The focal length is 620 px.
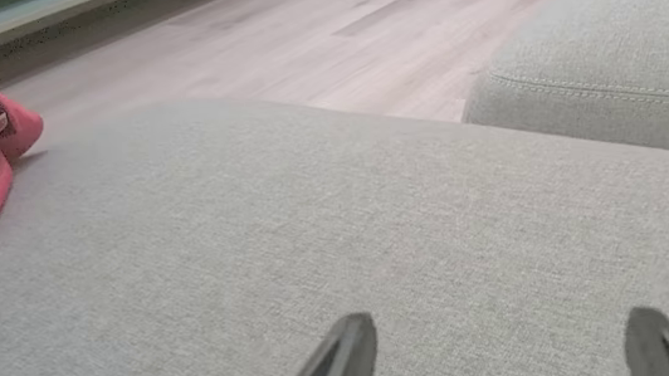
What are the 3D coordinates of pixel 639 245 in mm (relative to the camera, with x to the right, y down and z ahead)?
(118, 21, 224)

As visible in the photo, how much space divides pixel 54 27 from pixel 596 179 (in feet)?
8.919

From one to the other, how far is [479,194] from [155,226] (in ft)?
0.527

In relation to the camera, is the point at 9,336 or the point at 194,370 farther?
the point at 9,336

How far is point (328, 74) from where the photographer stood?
5.428ft

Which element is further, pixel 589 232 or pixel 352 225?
pixel 352 225

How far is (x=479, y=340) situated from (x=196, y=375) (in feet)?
0.325

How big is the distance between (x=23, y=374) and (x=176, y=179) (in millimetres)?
152

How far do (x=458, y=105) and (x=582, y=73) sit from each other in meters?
0.870

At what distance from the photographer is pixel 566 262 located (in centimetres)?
22.4

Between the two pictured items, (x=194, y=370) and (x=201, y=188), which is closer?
(x=194, y=370)

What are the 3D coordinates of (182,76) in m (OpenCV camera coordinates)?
(-0.391, -0.293, 1.879)

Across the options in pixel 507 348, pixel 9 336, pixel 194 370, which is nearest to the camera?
pixel 507 348

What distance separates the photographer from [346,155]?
1.211 feet

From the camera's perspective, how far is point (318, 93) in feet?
5.106

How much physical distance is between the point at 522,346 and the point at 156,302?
154 mm

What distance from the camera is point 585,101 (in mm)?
477

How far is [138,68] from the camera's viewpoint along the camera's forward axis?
2025mm

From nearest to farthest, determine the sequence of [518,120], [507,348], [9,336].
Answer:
[507,348] < [9,336] < [518,120]

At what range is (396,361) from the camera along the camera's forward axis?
202mm

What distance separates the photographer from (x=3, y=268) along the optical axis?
33.6 cm

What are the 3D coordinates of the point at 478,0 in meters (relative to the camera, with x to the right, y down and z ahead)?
(0.447, -0.582, 1.967)

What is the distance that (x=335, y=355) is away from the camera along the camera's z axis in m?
0.097
